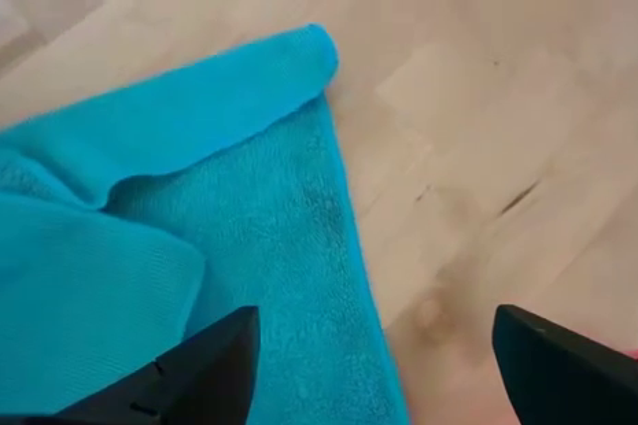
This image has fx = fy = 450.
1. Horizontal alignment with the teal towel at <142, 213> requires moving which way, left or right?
I'd say left.
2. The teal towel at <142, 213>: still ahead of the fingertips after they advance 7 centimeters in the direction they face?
yes
